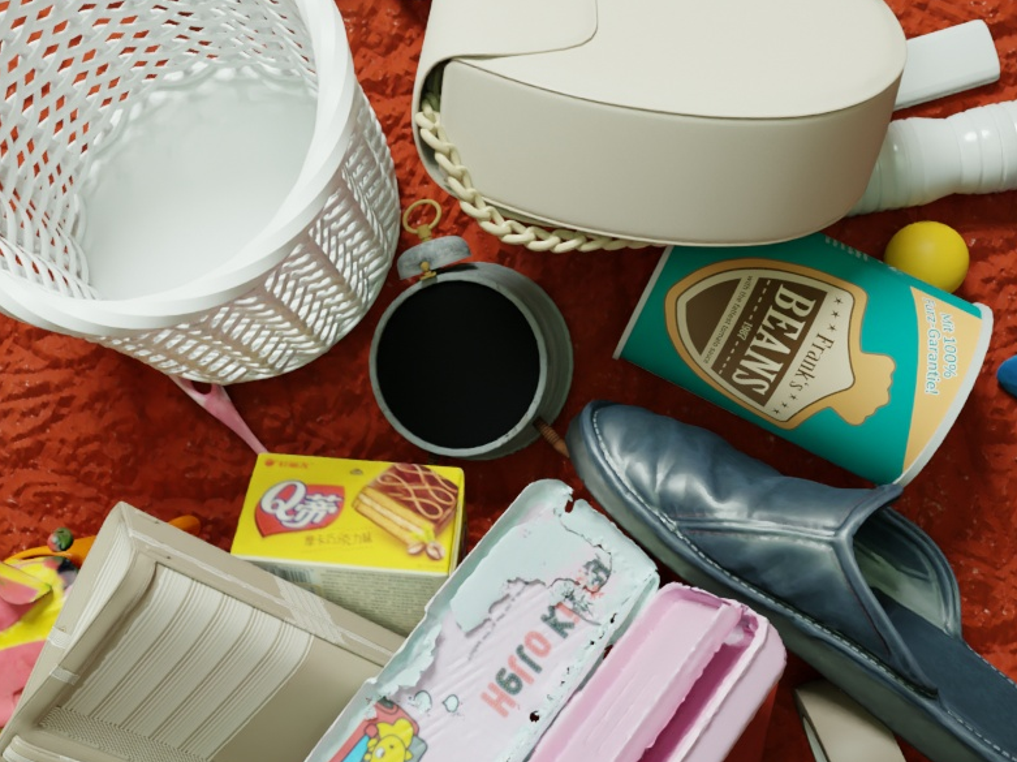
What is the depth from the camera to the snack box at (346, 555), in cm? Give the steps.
Edges: (230, 548), (460, 546)
True span parallel to the image plane ≈ 11.4 cm
Span in pixels = √((460 - 230)² + (548 - 546)²) = 230 px
Focal length ≈ 1190 px
Depth = focal length × true span / span in pixels = 1190 × 11.4 / 230 = 59.0 cm
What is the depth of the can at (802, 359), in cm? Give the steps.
Edges: (656, 266), (960, 412)
True span parallel to the image plane ≈ 16.2 cm
Span in pixels = √((960 - 656)² + (412 - 266)²) = 337 px
Depth = focal length × true span / span in pixels = 1190 × 16.2 / 337 = 57.2 cm
